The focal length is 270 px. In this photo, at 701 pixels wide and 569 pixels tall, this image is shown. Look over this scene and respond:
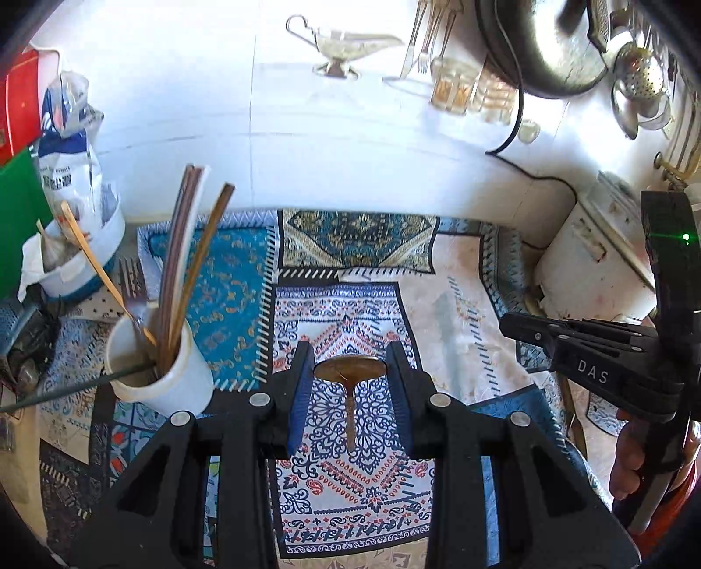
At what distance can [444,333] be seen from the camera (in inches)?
13.34

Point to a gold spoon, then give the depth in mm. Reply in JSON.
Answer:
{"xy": [350, 370], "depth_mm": 118}

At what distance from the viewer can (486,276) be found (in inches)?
16.92

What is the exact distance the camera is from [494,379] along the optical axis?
304 millimetres

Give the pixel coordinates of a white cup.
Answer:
[164,372]

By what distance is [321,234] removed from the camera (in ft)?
1.303

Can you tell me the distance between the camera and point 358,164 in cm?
33.5

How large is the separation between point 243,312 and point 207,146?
22.4cm

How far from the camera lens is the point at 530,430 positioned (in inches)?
2.25

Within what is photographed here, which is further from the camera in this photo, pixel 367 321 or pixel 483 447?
pixel 367 321

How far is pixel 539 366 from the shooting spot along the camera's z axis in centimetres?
31.3

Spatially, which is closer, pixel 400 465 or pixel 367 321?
pixel 400 465

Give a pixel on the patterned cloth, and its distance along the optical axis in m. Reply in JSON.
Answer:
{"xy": [350, 314], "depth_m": 0.340}

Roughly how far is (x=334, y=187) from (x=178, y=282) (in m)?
0.248

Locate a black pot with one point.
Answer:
(538, 44)

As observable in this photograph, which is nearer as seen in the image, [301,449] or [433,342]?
[301,449]

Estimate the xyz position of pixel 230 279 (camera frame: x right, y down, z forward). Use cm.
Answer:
(-16.6, -0.4, 34.4)

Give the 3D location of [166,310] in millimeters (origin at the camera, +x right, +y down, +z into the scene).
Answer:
(-153, 24, 185)

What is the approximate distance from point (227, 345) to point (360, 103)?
0.324m

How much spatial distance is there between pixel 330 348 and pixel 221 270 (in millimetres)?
191

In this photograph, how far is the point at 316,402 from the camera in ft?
0.845
